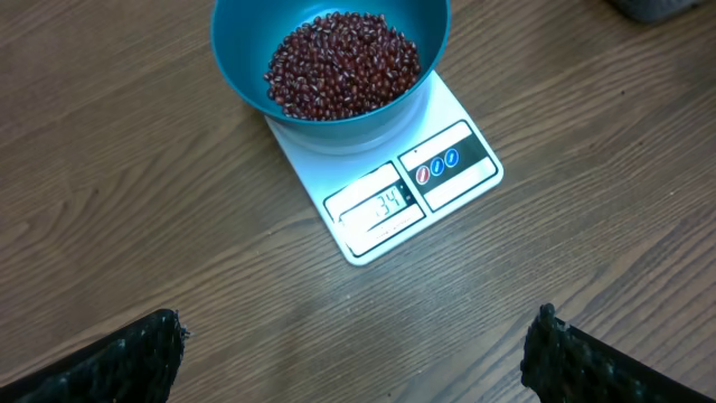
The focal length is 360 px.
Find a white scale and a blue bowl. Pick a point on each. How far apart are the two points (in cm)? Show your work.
White scale: pixel (386, 184), depth ~ 30.6 cm
Blue bowl: pixel (252, 24), depth ~ 29.2 cm
Gap across the image ~ 16.9 cm
Depth gap = 30.6 - 29.2 = 1.4 cm
Total distance = sqrt(gap across the image**2 + depth gap**2) = sqrt(16.9**2 + 1.4**2) = 17.0 cm
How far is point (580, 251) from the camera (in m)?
0.300
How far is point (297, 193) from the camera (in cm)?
33.0
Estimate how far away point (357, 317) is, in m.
0.299
